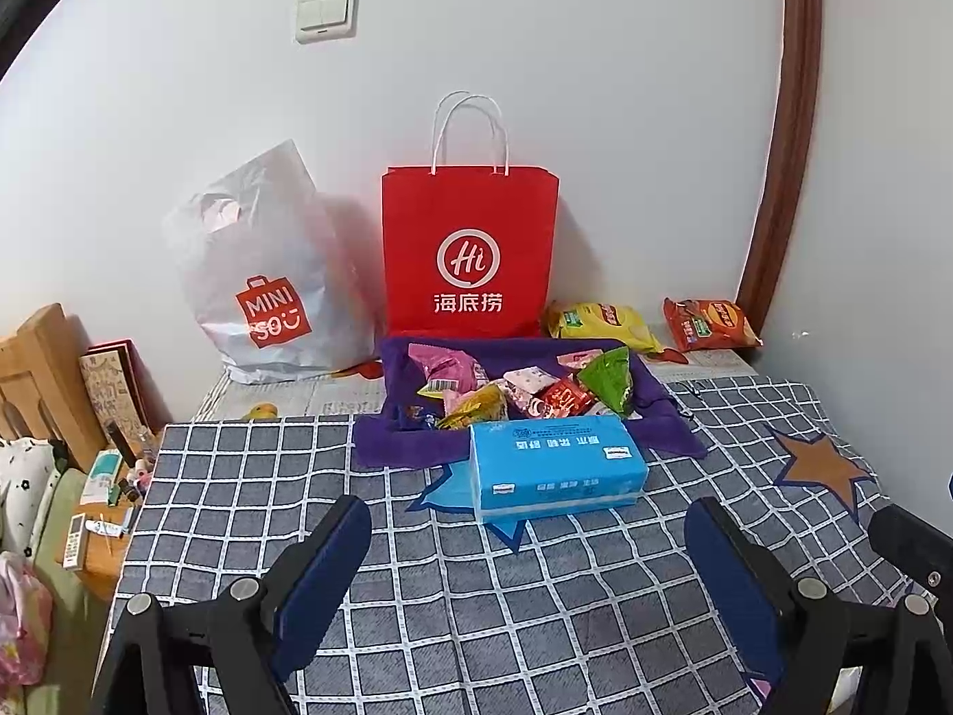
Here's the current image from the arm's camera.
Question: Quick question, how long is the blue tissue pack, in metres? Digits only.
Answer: 0.16

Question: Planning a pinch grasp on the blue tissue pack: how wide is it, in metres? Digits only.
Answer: 0.09

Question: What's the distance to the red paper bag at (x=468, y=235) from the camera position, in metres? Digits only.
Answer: 0.53

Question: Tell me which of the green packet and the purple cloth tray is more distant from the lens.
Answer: green packet

